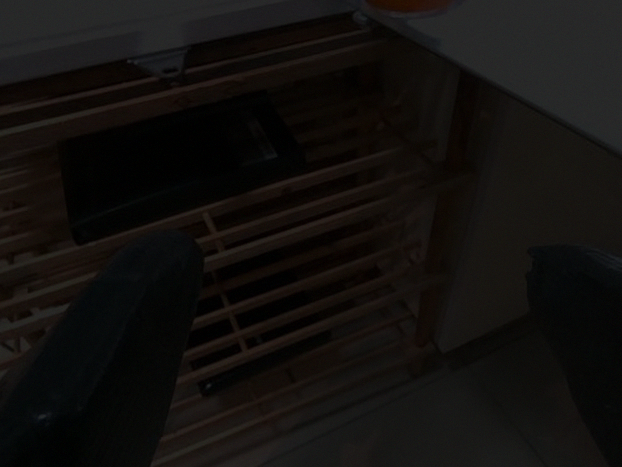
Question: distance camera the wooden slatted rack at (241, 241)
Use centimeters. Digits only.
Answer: 55.7

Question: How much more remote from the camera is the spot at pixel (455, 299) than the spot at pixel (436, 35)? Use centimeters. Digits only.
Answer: 43.4

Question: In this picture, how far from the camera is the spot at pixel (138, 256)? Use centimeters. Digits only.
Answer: 8.4

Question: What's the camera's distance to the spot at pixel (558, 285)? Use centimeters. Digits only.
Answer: 9.0

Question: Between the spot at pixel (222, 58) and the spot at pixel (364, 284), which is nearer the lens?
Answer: spot at pixel (222, 58)

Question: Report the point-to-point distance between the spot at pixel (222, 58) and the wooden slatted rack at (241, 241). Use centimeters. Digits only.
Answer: 21.2

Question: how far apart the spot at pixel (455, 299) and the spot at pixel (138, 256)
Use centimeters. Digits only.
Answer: 70.7

